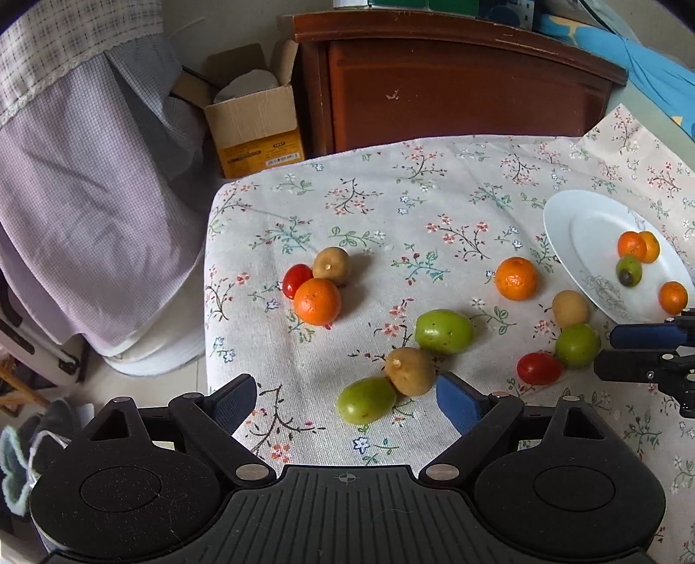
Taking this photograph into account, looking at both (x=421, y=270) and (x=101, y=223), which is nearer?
(x=421, y=270)

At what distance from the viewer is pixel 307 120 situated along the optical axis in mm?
444

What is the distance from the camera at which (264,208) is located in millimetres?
285

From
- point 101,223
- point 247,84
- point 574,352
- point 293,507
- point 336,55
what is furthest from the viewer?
point 247,84

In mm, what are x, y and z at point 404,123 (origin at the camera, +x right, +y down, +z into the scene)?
(63, -198, 323)

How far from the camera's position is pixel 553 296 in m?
0.217

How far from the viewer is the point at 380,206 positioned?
28.6 cm

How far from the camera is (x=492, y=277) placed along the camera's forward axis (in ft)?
0.756

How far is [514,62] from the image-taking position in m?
0.267

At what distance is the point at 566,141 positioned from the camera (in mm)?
358

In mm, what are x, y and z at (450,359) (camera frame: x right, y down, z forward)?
(63, 37, 191)

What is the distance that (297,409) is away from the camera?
0.175 m

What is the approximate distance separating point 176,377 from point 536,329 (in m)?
0.581

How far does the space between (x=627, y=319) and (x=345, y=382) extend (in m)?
0.219

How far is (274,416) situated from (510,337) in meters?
0.158

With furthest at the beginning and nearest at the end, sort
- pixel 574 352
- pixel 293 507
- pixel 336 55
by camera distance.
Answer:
pixel 336 55 > pixel 574 352 > pixel 293 507

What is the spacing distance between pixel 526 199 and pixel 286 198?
24.4 cm

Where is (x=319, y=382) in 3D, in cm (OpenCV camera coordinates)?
(-1.7, 4.9, 18.6)

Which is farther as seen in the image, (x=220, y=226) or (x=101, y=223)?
(x=101, y=223)

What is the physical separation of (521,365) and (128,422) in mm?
195

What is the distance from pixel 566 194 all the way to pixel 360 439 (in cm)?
31.5

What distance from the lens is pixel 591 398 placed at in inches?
6.46

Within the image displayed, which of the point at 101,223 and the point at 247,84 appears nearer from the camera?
the point at 101,223
